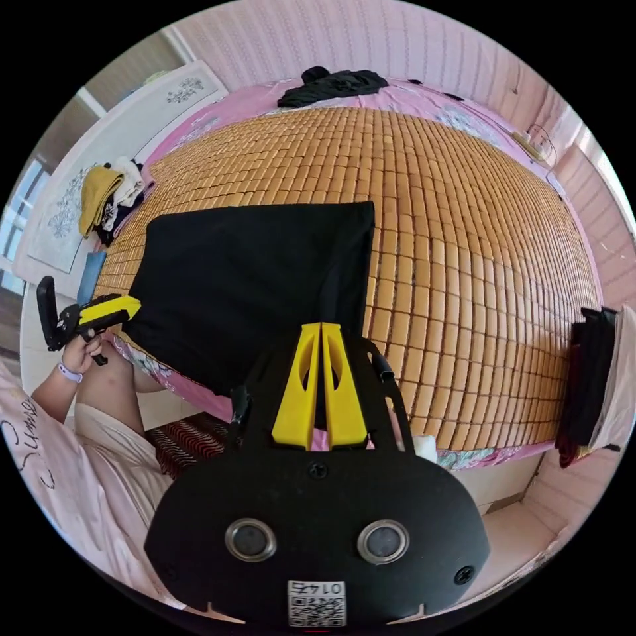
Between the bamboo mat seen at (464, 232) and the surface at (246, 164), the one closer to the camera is the bamboo mat seen at (464, 232).
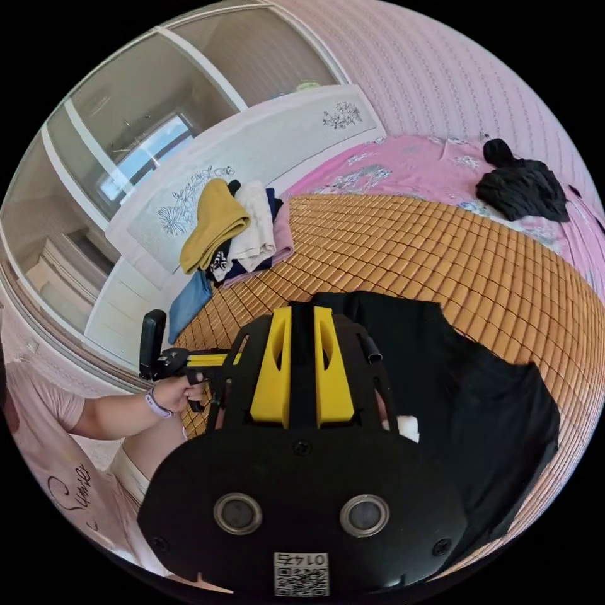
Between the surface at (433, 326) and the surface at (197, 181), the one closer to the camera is the surface at (433, 326).
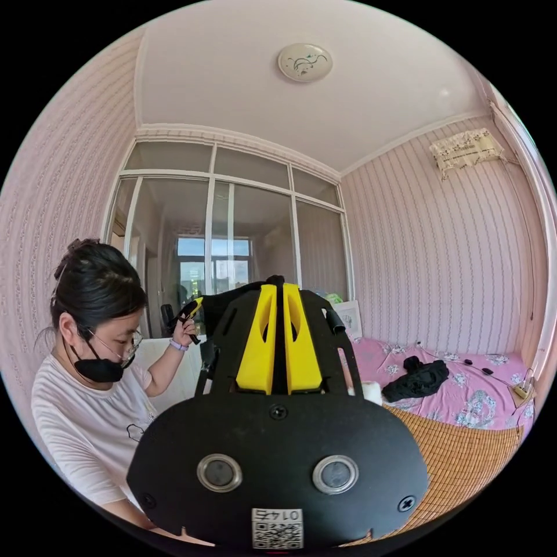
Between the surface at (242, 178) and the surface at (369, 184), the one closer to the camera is the surface at (242, 178).
